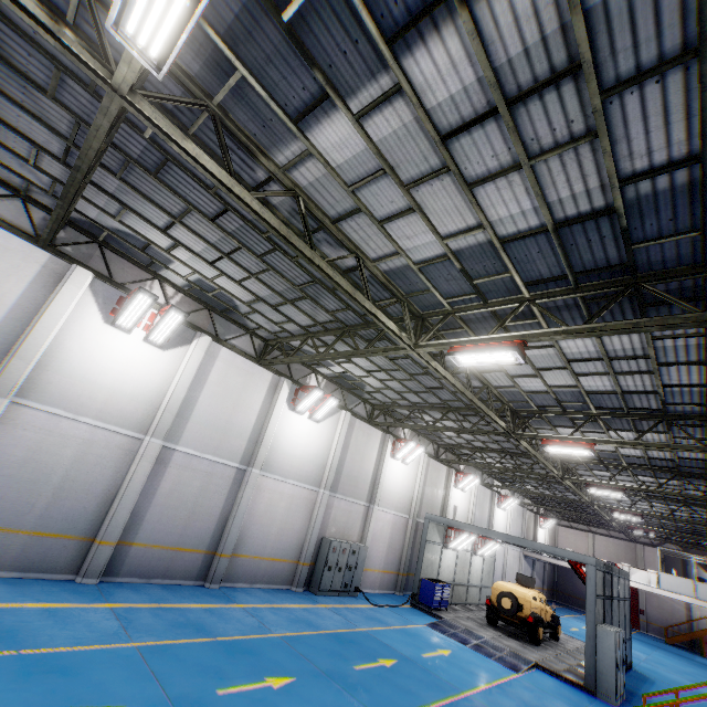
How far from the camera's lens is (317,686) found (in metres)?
8.09

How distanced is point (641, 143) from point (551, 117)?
48.5 inches

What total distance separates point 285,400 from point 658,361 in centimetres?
1256

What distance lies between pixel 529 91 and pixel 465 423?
636 inches

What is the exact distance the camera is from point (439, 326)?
9.38 metres

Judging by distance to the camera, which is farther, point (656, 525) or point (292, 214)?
point (656, 525)

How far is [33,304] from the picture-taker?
31.7ft

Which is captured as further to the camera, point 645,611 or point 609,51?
point 645,611

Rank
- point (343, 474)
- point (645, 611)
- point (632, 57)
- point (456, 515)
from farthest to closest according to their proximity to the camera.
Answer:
point (645, 611) → point (456, 515) → point (343, 474) → point (632, 57)

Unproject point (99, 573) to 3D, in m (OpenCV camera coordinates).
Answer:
(-7.25, 6.30, 10.11)

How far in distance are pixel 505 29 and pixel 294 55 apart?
8.85 feet

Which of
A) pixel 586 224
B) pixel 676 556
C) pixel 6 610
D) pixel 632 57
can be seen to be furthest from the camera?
pixel 676 556

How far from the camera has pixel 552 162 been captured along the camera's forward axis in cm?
523

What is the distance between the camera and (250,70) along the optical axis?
16.9 ft

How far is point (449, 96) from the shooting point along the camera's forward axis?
4.79 m

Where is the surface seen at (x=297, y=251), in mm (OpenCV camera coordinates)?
(-1083, -1984, 6863)

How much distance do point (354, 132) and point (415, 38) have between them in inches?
60.6

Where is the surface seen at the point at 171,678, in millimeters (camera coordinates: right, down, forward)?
(-3522, 6306, 6852)

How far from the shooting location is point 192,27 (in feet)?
11.3

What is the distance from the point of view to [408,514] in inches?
844

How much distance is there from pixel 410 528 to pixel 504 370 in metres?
13.9

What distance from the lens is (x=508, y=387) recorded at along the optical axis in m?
12.8

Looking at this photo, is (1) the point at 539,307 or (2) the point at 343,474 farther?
(2) the point at 343,474
